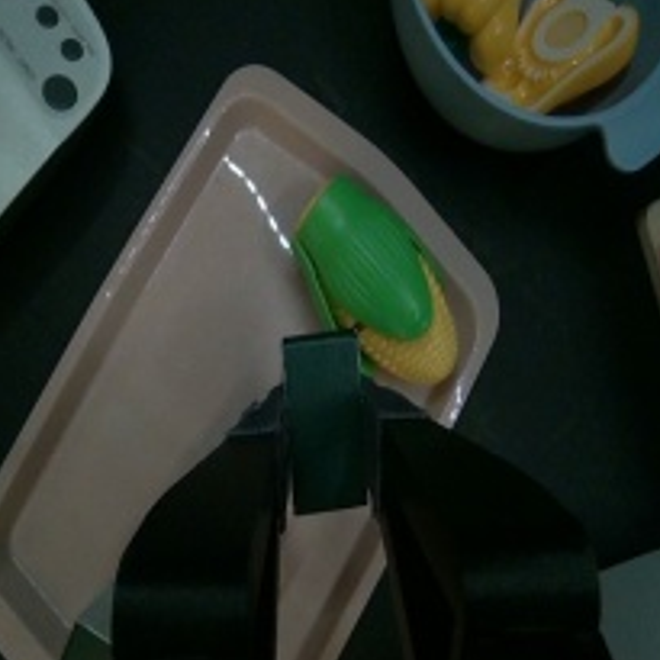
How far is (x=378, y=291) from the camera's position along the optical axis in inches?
7.53

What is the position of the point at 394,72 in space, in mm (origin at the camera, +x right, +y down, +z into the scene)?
(31, -92, 246)

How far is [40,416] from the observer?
0.20 meters

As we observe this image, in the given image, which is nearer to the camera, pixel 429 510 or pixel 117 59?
pixel 429 510

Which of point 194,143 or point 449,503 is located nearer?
point 449,503

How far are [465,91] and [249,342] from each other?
114mm

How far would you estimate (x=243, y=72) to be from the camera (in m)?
0.23

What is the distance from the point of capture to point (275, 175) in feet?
0.76

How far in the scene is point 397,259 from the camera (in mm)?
193

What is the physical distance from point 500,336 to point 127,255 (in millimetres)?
169

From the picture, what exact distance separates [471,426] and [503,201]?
0.268ft

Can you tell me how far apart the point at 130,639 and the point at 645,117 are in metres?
0.21

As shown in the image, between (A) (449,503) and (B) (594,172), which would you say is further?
(B) (594,172)

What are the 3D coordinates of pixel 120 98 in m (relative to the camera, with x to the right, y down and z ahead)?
(-0.097, -0.080, 0.230)

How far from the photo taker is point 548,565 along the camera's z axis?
0.07 meters

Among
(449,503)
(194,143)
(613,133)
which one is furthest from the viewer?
(194,143)

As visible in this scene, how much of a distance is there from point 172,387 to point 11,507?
0.248 feet

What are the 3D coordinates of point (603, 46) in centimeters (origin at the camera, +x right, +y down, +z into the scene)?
(10.6, -8.2, 20.2)

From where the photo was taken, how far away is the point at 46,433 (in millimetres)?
204

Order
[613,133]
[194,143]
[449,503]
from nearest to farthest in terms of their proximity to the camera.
1. [449,503]
2. [613,133]
3. [194,143]

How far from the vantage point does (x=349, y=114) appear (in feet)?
0.79

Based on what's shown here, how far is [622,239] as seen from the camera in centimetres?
24.8

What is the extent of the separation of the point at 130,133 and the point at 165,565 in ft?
0.64
